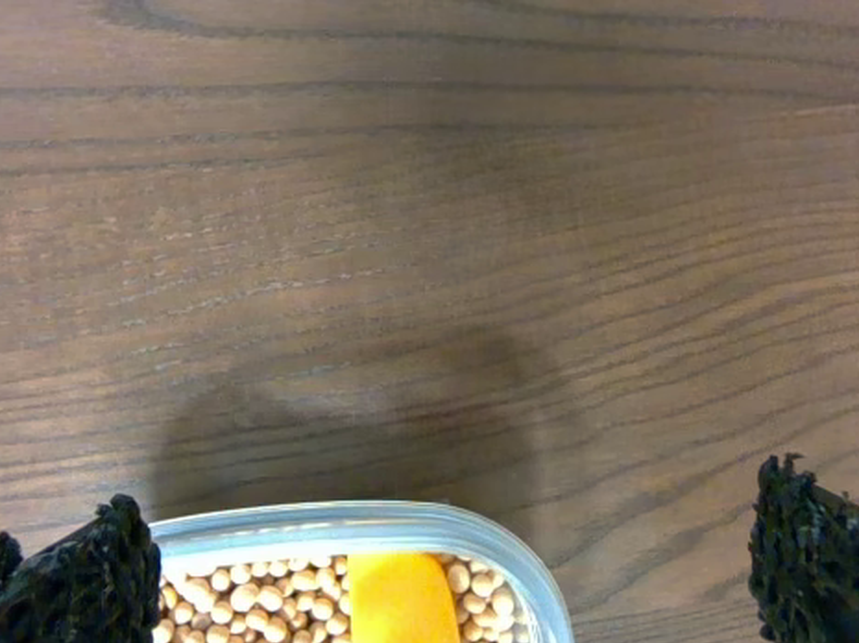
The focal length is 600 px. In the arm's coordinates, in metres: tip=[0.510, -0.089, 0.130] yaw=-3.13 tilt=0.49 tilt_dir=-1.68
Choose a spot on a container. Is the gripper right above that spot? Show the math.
Container: pixel (337, 527)
Where the gripper would land: (413, 439)
Gap right in the picture ~ -0.022 m
Gap up in the picture ~ -0.015 m
Picture right, in the arm's axes = (cos(yaw), sin(yaw)) = (cos(-3.13), sin(-3.13)) = (-1.000, -0.012)
Picture up, in the arm's axes = (-sin(yaw), cos(yaw)) = (0.012, -1.000)
Move = gap right * picture right + gap up * picture up = -0.022 * (-1.000, -0.012) + (-0.015) * (0.012, -1.000) = (0.022, 0.015) m
Target = tip + move = (0.510, -0.089) + (0.022, 0.015) = (0.532, -0.074) m
Length of the move = sqrt(0.022**2 + 0.015**2) = 0.027 m
Lined up (within 0.02 m)? 0.027 >= 0.02, so no
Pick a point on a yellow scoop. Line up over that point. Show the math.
Yellow scoop: pixel (401, 601)
Where the gripper would land: (413, 439)
Gap right in the picture ~ -0.004 m
Gap up in the picture ~ -0.038 m
Picture right, in the arm's axes = (cos(yaw), sin(yaw)) = (cos(-3.13), sin(-3.13)) = (-1.000, -0.012)
Picture up, in the arm's axes = (-sin(yaw), cos(yaw)) = (0.012, -1.000)
Move = gap right * picture right + gap up * picture up = -0.004 * (-1.000, -0.012) + (-0.038) * (0.012, -1.000) = (0.004, 0.038) m
Target = tip + move = (0.510, -0.089) + (0.004, 0.038) = (0.514, -0.051) m
Length of the move = sqrt(0.004**2 + 0.038**2) = 0.038 m
Lined up to begin with (within 0.02 m)? 0.038 >= 0.02, so no
